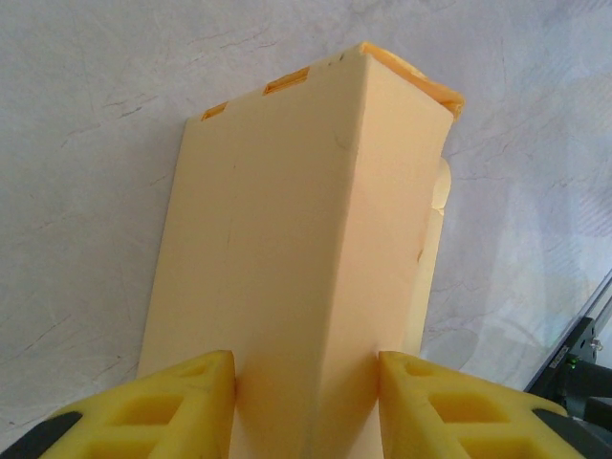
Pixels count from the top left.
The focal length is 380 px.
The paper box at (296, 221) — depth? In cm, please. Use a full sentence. The distance from the camera to the paper box at (296, 221) is 8.5 cm.
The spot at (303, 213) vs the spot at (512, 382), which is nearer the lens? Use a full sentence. Of the spot at (303, 213) and the spot at (512, 382), the one in front from the camera's view is the spot at (303, 213).
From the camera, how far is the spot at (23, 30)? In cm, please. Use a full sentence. The distance from the camera to the spot at (23, 30) is 12.2 cm.
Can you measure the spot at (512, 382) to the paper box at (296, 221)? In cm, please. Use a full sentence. The direct distance between the spot at (512, 382) and the paper box at (296, 221) works out to 38.1 cm.
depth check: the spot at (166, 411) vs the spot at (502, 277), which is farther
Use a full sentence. Of the spot at (166, 411) and the spot at (502, 277), the camera is farther from the spot at (502, 277).
